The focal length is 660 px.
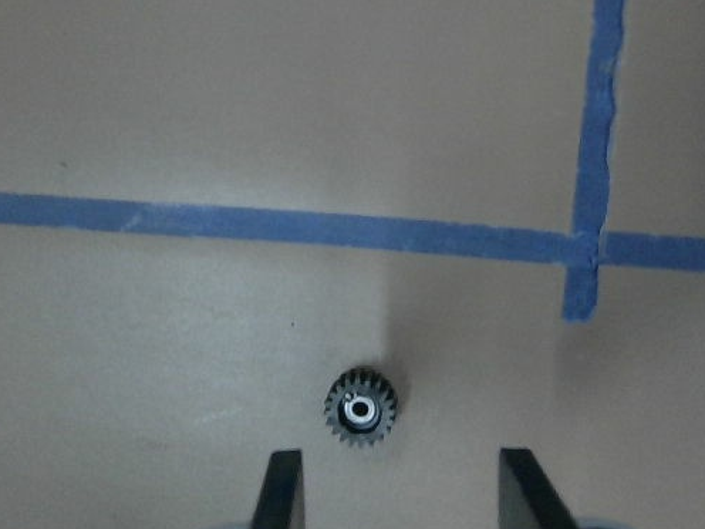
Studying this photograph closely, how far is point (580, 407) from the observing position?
20.7 cm

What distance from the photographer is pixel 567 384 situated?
0.677ft

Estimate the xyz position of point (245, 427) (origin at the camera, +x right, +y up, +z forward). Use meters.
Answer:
(-0.035, -0.054, 0.219)

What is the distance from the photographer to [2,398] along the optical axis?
0.748 feet

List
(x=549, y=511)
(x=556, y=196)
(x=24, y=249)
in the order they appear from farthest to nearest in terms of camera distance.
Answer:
1. (x=24, y=249)
2. (x=556, y=196)
3. (x=549, y=511)

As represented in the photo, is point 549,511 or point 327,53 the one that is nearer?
point 549,511

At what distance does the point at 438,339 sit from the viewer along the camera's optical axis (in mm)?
209

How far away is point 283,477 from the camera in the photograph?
0.142 metres

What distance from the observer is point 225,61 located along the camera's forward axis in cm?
20.5

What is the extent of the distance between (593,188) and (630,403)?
6.7cm

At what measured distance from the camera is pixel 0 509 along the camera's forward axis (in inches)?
9.18

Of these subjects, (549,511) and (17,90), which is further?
(17,90)

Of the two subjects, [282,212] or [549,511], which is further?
[282,212]

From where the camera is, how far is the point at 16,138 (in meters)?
0.216

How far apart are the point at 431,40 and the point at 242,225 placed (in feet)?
0.268

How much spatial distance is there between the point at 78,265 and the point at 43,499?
8.4 centimetres

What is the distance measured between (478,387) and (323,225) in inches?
2.79

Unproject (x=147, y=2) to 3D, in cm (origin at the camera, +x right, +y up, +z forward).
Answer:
(-6.5, 8.2, 20.5)

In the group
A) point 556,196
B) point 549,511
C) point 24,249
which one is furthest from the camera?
point 24,249

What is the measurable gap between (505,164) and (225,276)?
0.095 metres

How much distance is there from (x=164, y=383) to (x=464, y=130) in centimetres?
12.7

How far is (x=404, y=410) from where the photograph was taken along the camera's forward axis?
0.213 metres

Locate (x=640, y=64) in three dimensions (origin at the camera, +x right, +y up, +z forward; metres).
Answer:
(0.084, 0.059, 0.192)
